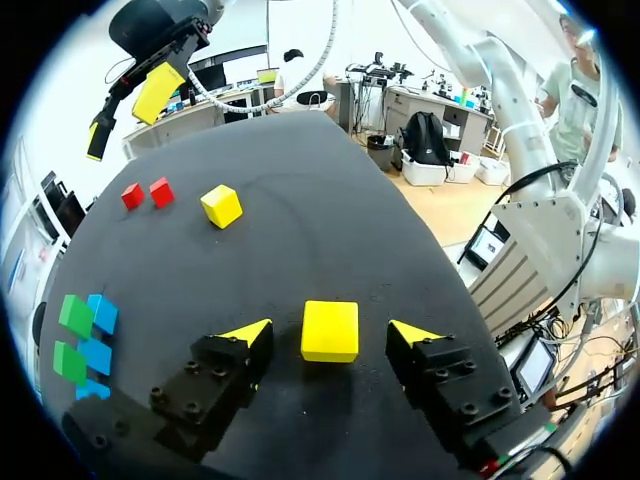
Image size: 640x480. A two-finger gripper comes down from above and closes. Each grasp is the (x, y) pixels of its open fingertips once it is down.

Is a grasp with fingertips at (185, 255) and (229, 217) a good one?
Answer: No

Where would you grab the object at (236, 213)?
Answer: [[207, 234], [250, 200]]

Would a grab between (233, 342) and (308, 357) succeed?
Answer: No

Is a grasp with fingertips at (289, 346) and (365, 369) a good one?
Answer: Yes

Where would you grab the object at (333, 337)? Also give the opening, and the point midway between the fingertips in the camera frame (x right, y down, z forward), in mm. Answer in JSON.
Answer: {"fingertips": [[289, 335], [369, 340]], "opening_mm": 51, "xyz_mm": [0, 60, 123]}

